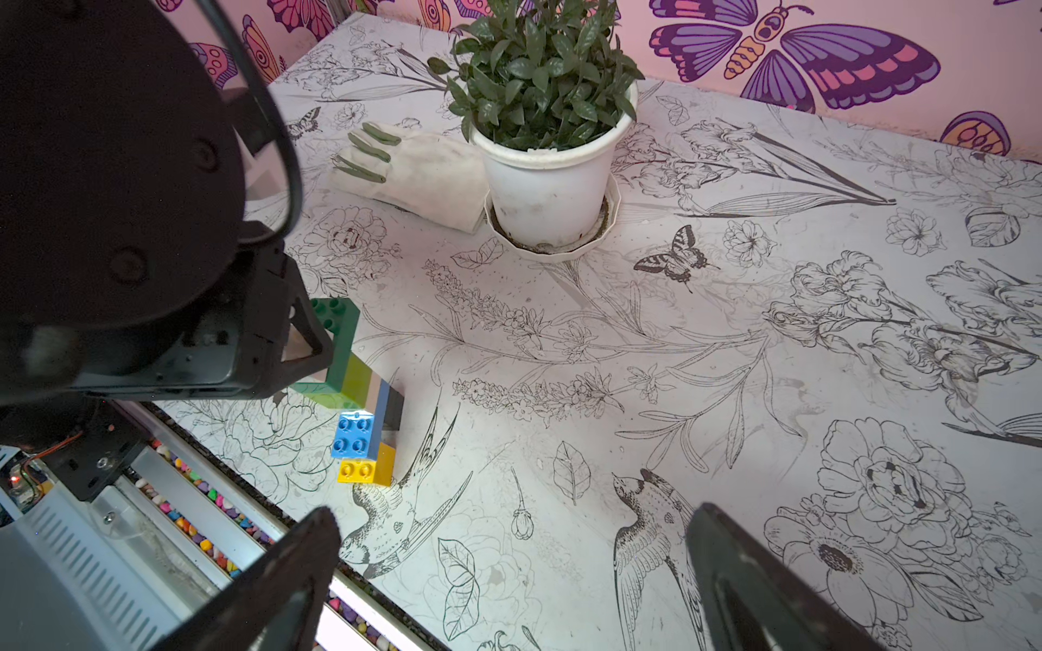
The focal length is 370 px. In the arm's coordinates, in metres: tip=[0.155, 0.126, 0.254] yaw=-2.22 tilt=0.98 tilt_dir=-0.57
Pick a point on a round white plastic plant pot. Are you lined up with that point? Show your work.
Round white plastic plant pot: pixel (547, 186)
Going straight down, the gripper lands at: (548, 538)
Offset right in the picture ≈ 0.014 m
Offset up in the picture ≈ 0.271 m
Picture right, in the arm's axes = (cos(yaw), sin(yaw)) = (cos(-2.22), sin(-2.22)) = (-0.605, -0.797)
Picture up, in the arm's axes = (-sin(yaw), cos(yaw)) = (0.797, -0.605)
Move = offset right × picture right + offset up × picture up = 0.014 × (-0.605, -0.797) + 0.271 × (0.797, -0.605) = (0.208, -0.175) m
Goal = tip + move = (0.155, 0.126) + (0.208, -0.175) = (0.363, -0.049) m
Distance to move = √(0.208² + (-0.175)²) = 0.272 m
Lined up (within 0.02 m)? 0.272 ≥ 0.02, so no
